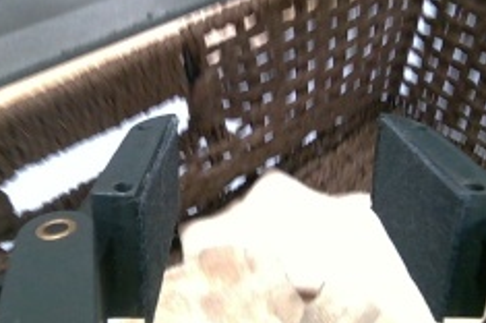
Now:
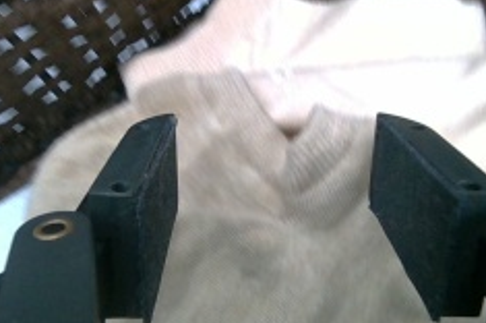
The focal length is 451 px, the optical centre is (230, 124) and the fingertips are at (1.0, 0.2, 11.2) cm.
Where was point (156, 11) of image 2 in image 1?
[208, 184]
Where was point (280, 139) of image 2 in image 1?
[299, 300]
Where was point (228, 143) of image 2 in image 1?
[262, 299]
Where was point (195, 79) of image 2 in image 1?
[241, 250]
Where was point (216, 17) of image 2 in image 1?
[251, 196]
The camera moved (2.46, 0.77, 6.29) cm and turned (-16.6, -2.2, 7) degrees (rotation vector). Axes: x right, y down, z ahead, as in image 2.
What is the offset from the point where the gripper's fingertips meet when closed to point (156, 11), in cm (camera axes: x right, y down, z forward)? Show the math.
Match in image 1: (208, 184)
Lens distortion: small
With the camera's turn undone = (208, 184) rotated by (16.6, 2.2, -7) degrees = (225, 54)
Parallax in x = 225 − 156 = 69 px
Pixels from centre = 225 − 230 = -5 px
Depth = (focal length × move right − pixels from centre × move ahead) / parallax = (451 × 2.46 − (-5) × 6.29) / 69 = (1109.46 − (-31.45)) / 69 = 1140.91 / 69 = 16.5 cm
Right of the camera = (x − centre x) × depth / focal length = (156 − 230) × 16.5 / 451 = -2.7 cm
Down from the camera = (y − centre y) × depth / focal length = (11 − 124) × 16.5 / 451 = -4.1 cm
Offset = (right, down, depth) − fingertips = (-2.7, -4.1, 16.5) − (1.0, 0.2, 11.2) = (-3.7, -4.3, 5.3) cm
Would closing now pinch that exact spot? no
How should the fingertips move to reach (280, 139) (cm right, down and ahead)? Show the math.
Match in image 1: (299, 300)
Lens distortion: small
With the camera's turn undone = (299, 300) rotated by (16.6, 2.2, -7) degrees = (324, 152)
Parallax in x = 324 − 280 = 44 px
Pixels from centre = 324 − 230 = 94 px
Depth = (focal length × move right − pixels from centre × move ahead) / parallax = (451 × 2.46 − 94 × 6.29) / 44 = (1109.46 − 591.26) / 44 = 518.2 / 44 = 11.8 cm
Right of the camera = (x − centre x) × depth / focal length = (280 − 230) × 11.8 / 451 = 1.3 cm
Down from the camera = (y − centre y) × depth / focal length = (139 − 124) × 11.8 / 451 = 0.4 cm
Offset = (right, down, depth) − fingertips = (1.3, 0.4, 11.8) − (1.0, 0.2, 11.2) = (0.3, 0.2, 0.6) cm
Would closing now pinch that exact spot? maybe
